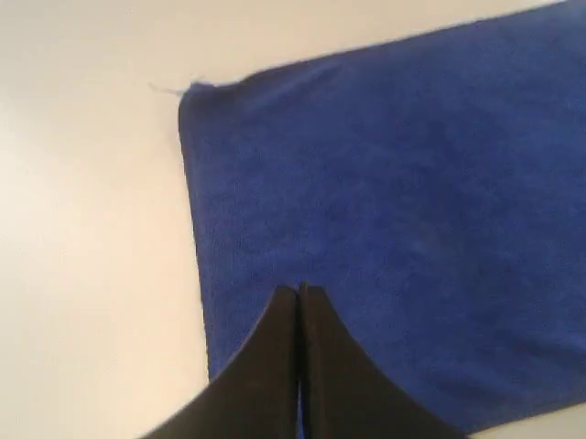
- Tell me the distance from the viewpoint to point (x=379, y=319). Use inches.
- 11 inches from the camera.
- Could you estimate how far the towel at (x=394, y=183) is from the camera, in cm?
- Around 33 centimeters.
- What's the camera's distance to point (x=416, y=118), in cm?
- Point (x=416, y=118) sits about 36 centimeters away.
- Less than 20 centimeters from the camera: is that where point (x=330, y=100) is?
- No
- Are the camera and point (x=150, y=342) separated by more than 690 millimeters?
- No
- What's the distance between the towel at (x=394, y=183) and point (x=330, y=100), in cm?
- Roughly 9 centimeters in a straight line.
